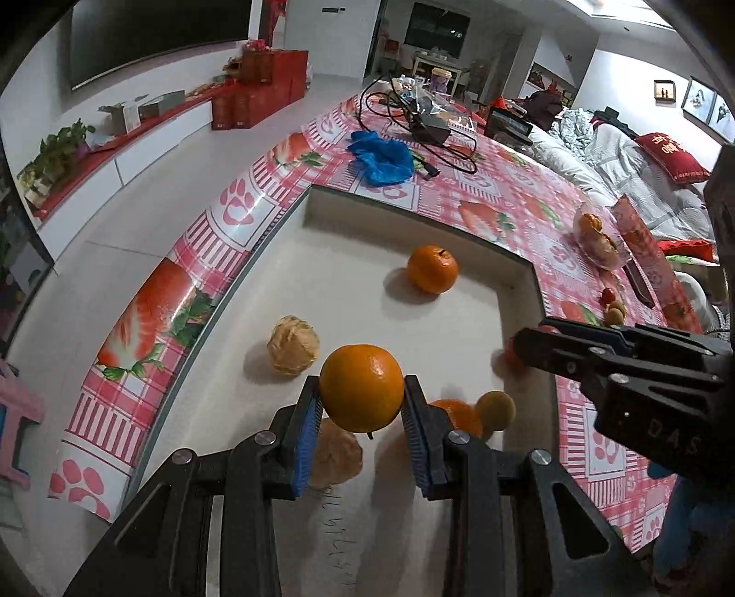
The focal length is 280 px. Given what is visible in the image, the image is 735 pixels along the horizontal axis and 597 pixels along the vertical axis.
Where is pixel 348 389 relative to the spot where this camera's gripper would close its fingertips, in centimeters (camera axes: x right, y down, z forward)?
(-0.4, -0.8, -3.4)

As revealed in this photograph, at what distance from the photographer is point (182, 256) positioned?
0.520 ft

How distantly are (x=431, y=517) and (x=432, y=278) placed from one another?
0.503ft

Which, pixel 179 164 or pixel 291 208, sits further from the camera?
pixel 179 164

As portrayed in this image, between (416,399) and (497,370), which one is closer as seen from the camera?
(416,399)

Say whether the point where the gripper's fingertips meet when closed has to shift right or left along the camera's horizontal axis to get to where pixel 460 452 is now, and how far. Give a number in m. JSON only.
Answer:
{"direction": "right", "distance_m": 0.029}

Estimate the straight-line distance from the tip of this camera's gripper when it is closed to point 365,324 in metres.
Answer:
0.06

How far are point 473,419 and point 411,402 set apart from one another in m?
0.06

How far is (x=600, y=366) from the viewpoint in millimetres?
76

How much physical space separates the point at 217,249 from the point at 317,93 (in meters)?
3.24

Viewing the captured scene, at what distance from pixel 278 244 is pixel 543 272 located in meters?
0.27

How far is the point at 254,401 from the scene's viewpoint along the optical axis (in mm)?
142

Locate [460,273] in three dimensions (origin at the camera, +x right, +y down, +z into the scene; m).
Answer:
(0.085, -0.034, 0.229)

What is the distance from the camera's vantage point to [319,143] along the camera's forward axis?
32.4 centimetres

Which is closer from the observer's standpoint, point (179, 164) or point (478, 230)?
point (478, 230)

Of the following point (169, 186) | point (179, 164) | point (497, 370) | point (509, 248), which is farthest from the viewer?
point (179, 164)

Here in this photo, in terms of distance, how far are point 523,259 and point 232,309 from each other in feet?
0.75

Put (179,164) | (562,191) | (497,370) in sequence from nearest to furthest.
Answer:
1. (497,370)
2. (562,191)
3. (179,164)

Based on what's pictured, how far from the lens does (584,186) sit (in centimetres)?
107.8

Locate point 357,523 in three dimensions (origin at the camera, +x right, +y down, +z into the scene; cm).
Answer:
(-0.1, 10.6, 11.3)

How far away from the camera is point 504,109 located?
2.486 feet

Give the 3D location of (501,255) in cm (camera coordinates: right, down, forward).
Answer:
(12.1, -5.0, 21.7)

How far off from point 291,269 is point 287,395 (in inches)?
3.72

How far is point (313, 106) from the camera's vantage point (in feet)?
6.71

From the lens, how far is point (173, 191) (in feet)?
3.45

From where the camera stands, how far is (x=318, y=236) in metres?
0.22

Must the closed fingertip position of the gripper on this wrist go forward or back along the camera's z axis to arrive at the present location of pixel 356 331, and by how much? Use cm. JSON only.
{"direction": "forward", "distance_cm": 4.9}
